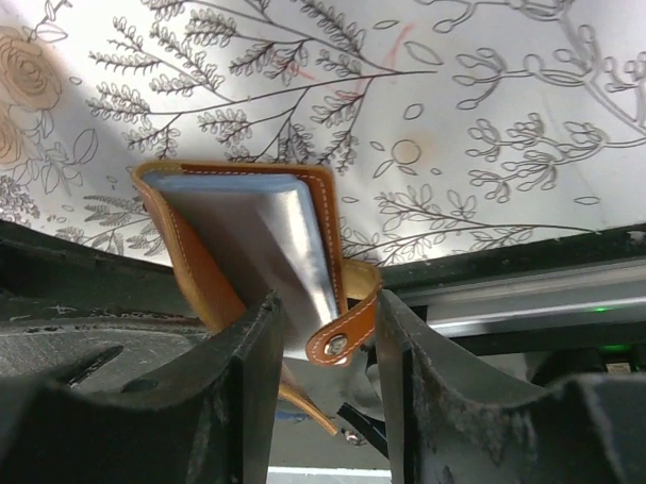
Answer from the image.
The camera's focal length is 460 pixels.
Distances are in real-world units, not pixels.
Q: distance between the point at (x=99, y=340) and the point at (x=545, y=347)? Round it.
around 0.16 m
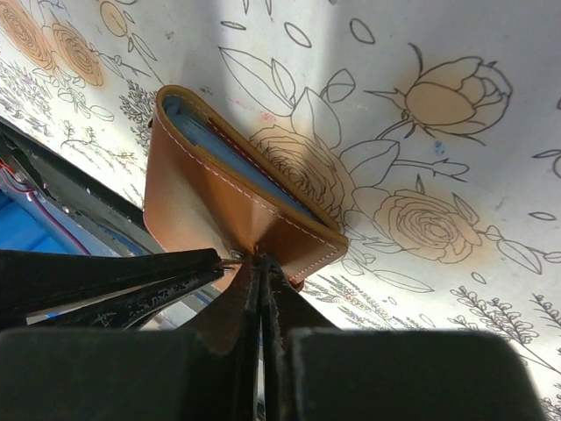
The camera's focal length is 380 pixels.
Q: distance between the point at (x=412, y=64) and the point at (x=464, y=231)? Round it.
around 0.04 m
